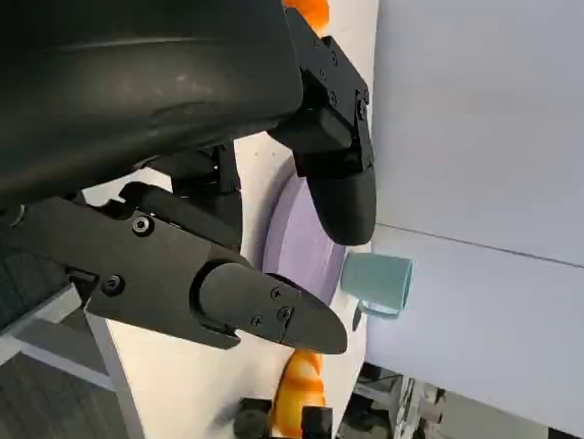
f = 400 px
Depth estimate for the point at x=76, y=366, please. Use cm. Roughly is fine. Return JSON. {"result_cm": 90}
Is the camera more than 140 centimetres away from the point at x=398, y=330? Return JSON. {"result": false}
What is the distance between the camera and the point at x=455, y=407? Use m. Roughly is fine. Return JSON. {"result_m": 1.45}
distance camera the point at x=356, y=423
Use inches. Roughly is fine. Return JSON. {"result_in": 85}
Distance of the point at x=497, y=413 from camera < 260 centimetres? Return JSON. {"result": true}
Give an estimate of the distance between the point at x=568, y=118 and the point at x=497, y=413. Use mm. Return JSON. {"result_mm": 1258}
